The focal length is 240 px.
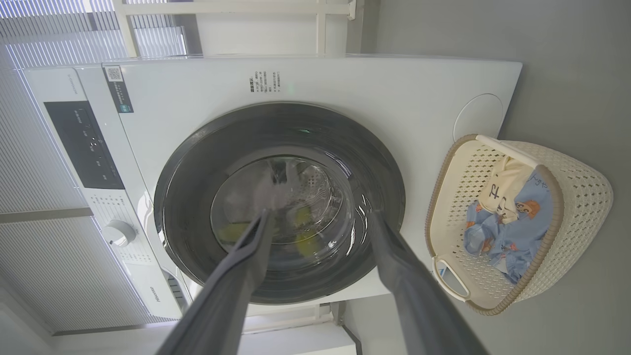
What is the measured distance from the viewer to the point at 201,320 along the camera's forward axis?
61 mm

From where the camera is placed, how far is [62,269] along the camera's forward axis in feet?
5.631

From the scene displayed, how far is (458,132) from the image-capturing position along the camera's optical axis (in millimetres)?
458

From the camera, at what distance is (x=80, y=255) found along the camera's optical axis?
5.494 ft

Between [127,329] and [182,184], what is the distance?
2.615 m

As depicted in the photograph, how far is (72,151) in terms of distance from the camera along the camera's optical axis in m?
0.386

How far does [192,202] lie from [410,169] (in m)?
0.414

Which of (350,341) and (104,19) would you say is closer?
(104,19)

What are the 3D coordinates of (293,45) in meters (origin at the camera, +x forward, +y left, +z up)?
(1.146, 0.094, 0.712)

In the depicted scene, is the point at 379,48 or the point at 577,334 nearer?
the point at 577,334

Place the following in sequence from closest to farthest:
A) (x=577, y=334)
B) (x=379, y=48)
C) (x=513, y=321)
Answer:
(x=577, y=334)
(x=513, y=321)
(x=379, y=48)

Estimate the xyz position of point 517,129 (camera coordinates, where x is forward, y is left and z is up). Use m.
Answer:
(0.454, -0.391, 0.127)

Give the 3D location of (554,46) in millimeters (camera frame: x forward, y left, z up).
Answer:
(376, -396, 247)

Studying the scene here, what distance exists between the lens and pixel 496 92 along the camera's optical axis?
1.410 ft

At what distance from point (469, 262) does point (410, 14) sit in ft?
2.548

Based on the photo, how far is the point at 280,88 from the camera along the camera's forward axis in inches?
14.76

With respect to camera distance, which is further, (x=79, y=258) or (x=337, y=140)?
(x=79, y=258)

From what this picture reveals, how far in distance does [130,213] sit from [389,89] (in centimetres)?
50.8

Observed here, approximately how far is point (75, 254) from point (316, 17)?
2157 millimetres

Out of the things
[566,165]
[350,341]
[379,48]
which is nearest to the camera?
[566,165]

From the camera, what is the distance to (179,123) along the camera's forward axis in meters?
0.379

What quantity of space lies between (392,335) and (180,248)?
3.483 ft

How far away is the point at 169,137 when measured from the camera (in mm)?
387
